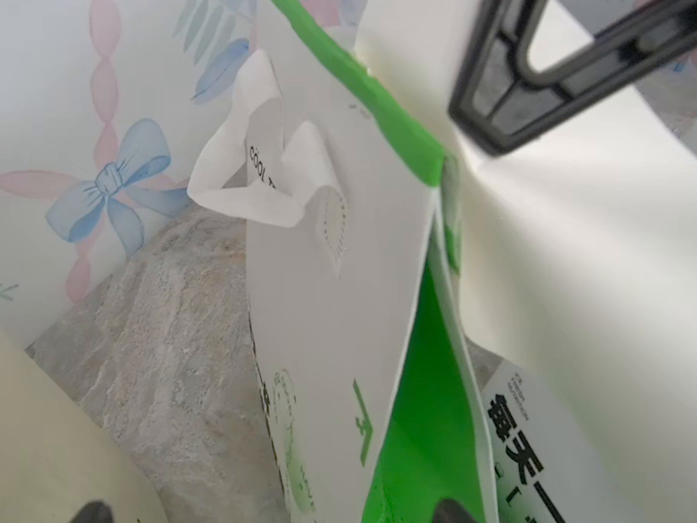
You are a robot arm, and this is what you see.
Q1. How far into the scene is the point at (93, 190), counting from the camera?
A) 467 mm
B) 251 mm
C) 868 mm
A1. A

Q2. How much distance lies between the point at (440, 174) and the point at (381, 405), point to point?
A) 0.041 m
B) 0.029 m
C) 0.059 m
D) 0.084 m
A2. C

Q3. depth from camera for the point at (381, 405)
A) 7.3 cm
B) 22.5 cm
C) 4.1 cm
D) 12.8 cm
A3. D

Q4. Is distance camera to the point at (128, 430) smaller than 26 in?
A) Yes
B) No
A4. A

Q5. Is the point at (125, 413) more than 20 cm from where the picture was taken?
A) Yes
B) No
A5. A

